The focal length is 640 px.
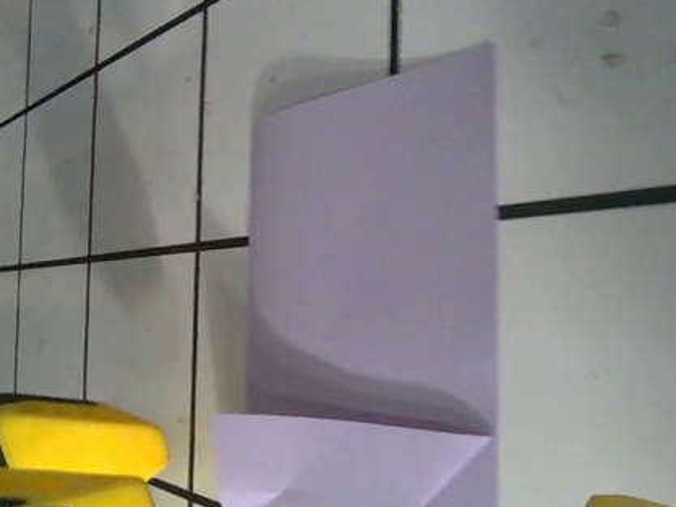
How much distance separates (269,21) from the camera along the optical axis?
236 millimetres

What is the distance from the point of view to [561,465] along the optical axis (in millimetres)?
147

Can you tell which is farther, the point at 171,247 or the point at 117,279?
the point at 117,279

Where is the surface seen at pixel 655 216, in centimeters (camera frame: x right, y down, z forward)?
(6.7, -0.8, 13.9)

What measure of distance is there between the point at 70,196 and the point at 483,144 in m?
0.256

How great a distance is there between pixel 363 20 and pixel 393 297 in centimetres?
8.7

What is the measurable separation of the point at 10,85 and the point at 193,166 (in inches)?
9.61

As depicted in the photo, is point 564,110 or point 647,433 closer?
point 647,433

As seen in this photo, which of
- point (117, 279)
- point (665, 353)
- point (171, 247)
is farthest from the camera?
point (117, 279)

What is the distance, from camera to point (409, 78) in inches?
7.44

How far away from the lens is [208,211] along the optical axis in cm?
25.4

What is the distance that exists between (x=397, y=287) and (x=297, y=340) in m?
0.046

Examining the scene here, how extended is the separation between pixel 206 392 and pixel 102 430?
42mm

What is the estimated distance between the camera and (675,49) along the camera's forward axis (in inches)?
5.50

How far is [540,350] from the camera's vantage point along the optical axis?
0.502 ft

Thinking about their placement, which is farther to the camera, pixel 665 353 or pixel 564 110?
pixel 564 110

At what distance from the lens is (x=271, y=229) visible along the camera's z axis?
22.6cm

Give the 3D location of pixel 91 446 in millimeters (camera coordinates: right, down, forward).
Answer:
(-88, 69, 220)

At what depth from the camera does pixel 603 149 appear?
0.148 m

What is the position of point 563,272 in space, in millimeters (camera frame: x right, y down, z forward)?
(52, 5, 151)

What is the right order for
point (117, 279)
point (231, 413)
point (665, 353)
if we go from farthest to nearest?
point (117, 279), point (231, 413), point (665, 353)

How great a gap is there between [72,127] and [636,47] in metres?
0.298

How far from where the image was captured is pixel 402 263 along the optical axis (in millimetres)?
184
